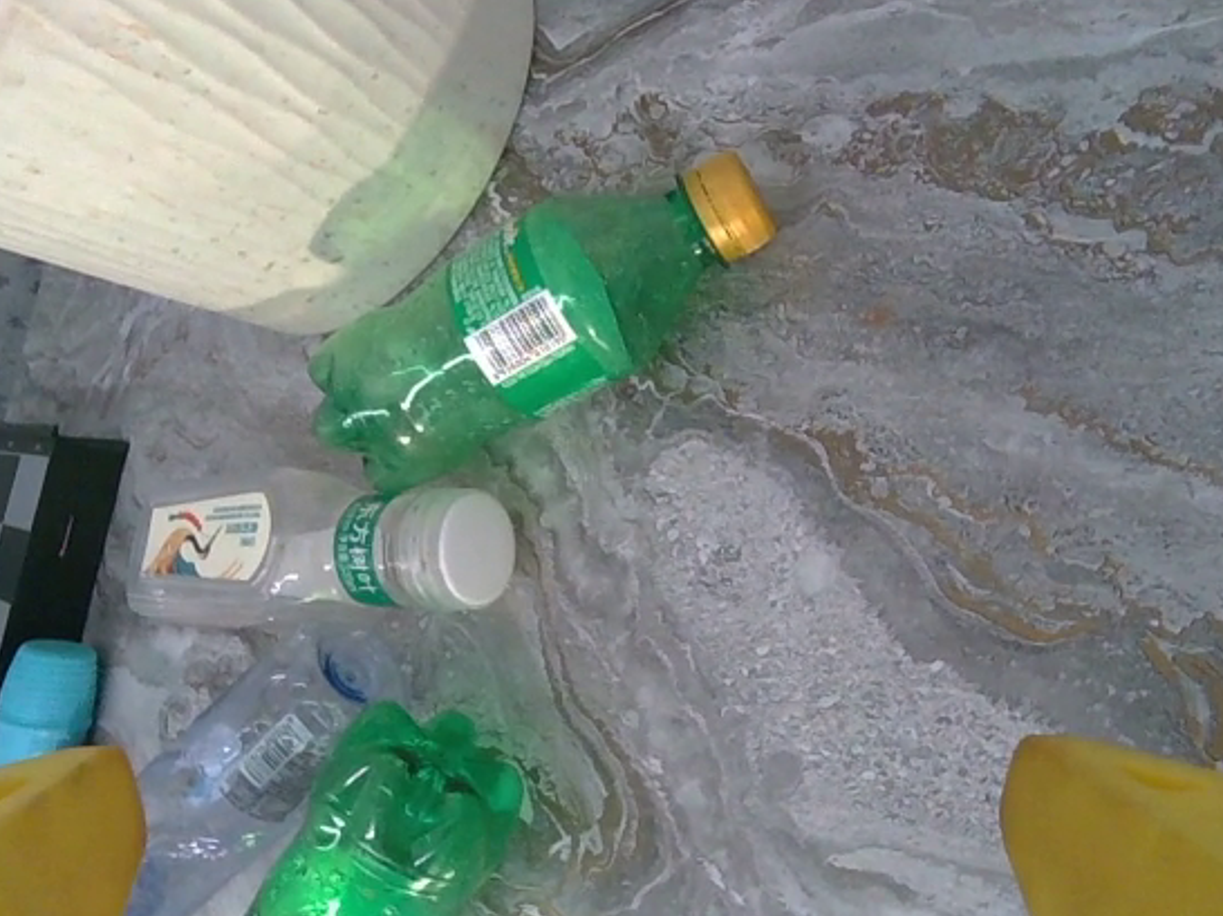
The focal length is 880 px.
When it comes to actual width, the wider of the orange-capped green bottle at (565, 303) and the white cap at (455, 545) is the orange-capped green bottle.
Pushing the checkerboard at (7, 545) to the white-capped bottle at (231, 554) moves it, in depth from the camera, closer
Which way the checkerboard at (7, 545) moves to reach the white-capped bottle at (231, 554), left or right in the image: right.
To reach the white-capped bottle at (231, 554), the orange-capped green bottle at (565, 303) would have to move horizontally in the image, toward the left.
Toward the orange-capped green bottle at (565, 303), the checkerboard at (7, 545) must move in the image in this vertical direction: up.
